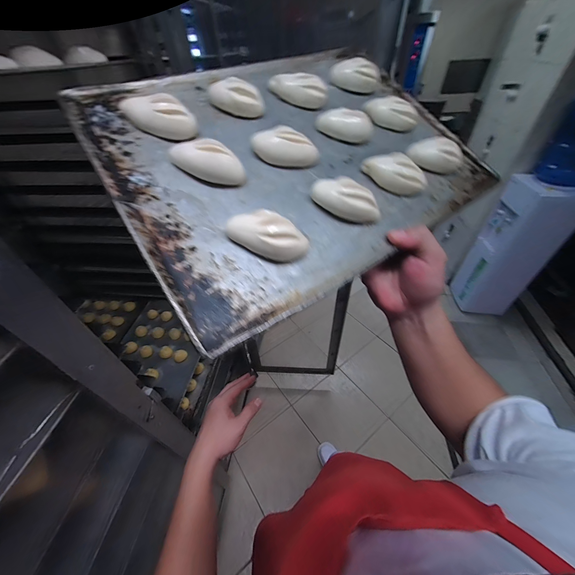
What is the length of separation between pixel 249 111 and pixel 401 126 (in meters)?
0.214

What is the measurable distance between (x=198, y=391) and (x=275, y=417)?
2.444ft

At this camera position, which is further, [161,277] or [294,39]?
[294,39]

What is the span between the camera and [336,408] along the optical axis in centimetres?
148.4

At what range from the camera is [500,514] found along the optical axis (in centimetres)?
19.0

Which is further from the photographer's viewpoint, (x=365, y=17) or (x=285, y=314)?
(x=365, y=17)

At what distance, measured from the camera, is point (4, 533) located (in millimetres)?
404

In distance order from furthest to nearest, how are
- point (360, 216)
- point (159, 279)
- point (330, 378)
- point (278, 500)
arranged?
point (330, 378) > point (278, 500) > point (360, 216) > point (159, 279)

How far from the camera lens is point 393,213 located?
0.284 meters

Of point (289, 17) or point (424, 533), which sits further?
point (289, 17)

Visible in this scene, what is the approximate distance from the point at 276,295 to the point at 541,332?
8.341 feet

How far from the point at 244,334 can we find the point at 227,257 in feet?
0.245

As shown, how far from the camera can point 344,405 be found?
4.931 ft

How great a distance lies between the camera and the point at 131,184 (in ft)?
0.767

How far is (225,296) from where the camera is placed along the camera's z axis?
0.682 feet

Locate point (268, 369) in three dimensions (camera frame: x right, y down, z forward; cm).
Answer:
(-11.7, 51.3, 154.4)

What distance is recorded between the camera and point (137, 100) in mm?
252

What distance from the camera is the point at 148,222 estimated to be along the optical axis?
0.219 metres

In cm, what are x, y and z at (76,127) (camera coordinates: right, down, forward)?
(-20.9, -15.8, 24.3)

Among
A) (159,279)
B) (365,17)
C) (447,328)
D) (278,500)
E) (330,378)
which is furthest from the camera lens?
(330,378)

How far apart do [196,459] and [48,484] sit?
329 mm

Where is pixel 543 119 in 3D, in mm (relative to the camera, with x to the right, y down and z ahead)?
(1371, -903, 1319)

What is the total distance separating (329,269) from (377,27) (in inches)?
22.66
